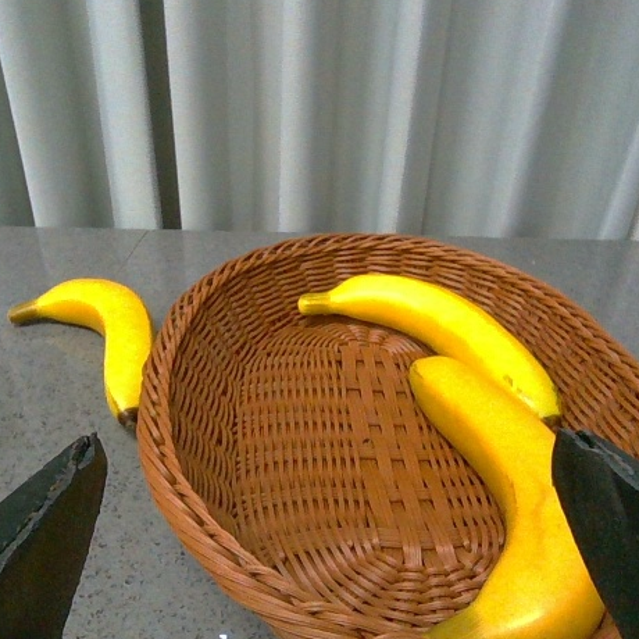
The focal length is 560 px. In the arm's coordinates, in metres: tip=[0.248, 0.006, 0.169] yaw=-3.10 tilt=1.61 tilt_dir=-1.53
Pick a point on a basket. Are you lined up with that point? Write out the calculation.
Basket: at (299, 471)
Spot straight below the gripper: below the image
Offset right in the image ≈ 0.005 m
Offset up in the image ≈ 0.146 m
Image right, in the arm's axes = (cos(yaw), sin(yaw)) = (cos(-3.10), sin(-3.10)) = (-0.999, -0.042)
Image up, in the arm's axes = (-sin(yaw), cos(yaw)) = (0.042, -0.999)
Move = offset right · image right + offset up · image up = 0.005 · (-0.999, -0.042) + 0.146 · (0.042, -0.999) = (0.001, -0.146) m
Target = tip + move = (0.248, 0.006) + (0.001, -0.146) = (0.249, -0.140) m
Length of the move = √(0.001² + (-0.146)²) = 0.146 m
Lined up (within 0.02 m)? 0.146 ≥ 0.02, so no
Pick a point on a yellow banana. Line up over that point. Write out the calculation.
Yellow banana: at (422, 309)
Spot straight below the gripper: below the image
Offset right in the image ≈ 0.096 m
Offset up in the image ≈ 0.268 m
Image right, in the arm's axes = (cos(yaw), sin(yaw)) = (cos(-3.10), sin(-3.10)) = (-0.999, -0.042)
Image up, in the arm's axes = (-sin(yaw), cos(yaw)) = (0.042, -0.999)
Move = offset right · image right + offset up · image up = 0.096 · (-0.999, -0.042) + 0.268 · (0.042, -0.999) = (-0.085, -0.272) m
Target = tip + move = (0.248, 0.006) + (-0.085, -0.272) = (0.163, -0.266) m
Length of the move = √((-0.085)² + (-0.272)²) = 0.285 m
Lined up to begin with (within 0.02 m)? 0.285 ≥ 0.02, so no
